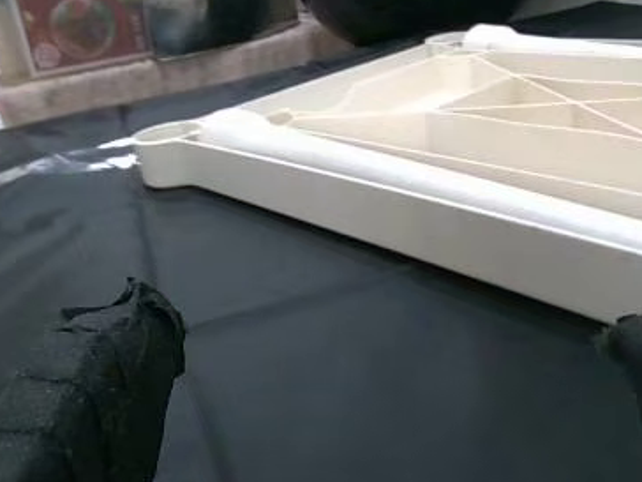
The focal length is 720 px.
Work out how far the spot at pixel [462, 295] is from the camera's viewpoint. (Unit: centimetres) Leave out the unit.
32.2

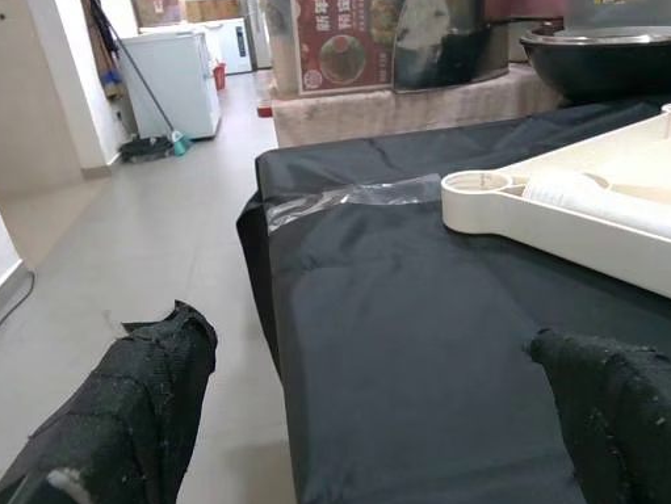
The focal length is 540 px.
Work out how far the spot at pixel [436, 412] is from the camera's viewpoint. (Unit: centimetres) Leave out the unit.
24.6

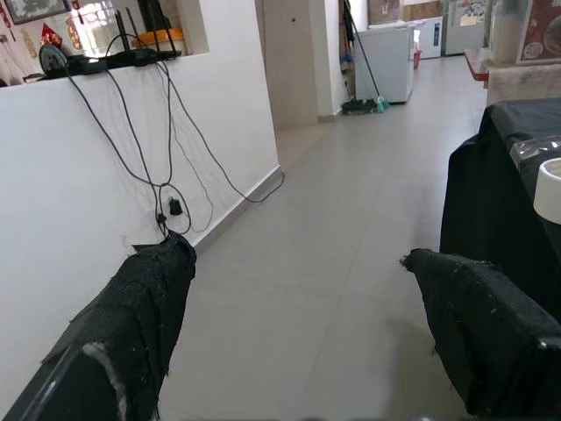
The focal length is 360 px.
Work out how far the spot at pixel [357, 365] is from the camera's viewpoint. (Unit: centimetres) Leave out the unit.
94.6

